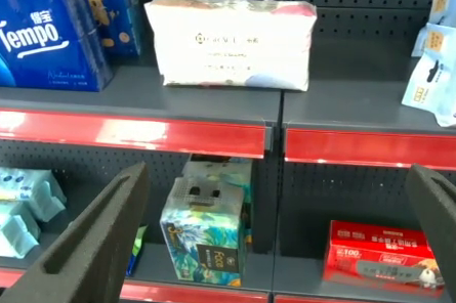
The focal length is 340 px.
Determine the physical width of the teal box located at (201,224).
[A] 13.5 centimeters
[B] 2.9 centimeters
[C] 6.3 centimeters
A
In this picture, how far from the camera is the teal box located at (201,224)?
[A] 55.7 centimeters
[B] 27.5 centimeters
A
